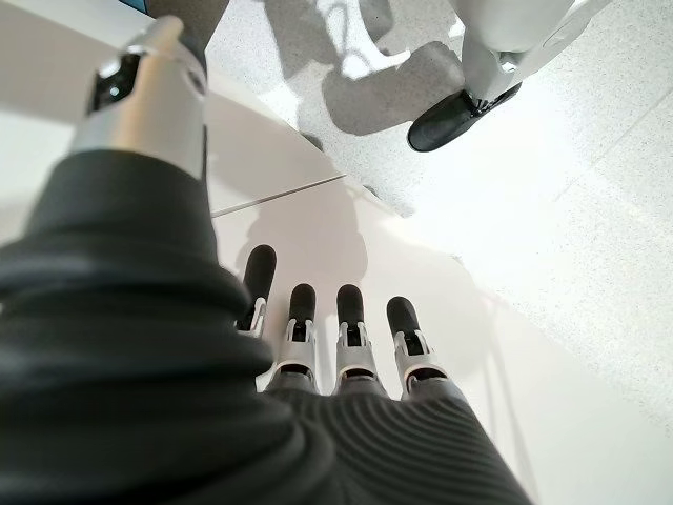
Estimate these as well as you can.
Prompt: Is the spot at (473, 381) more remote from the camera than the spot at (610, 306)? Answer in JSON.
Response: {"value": false}

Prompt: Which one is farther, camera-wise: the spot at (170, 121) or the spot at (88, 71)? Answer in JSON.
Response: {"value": "spot at (88, 71)"}

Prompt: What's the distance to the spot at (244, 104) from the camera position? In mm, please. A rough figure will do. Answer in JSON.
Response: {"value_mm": 479}

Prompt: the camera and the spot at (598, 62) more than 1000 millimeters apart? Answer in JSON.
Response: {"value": false}

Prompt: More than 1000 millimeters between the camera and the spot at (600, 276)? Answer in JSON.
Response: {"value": false}

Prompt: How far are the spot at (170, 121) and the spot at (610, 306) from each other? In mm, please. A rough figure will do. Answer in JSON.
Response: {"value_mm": 740}

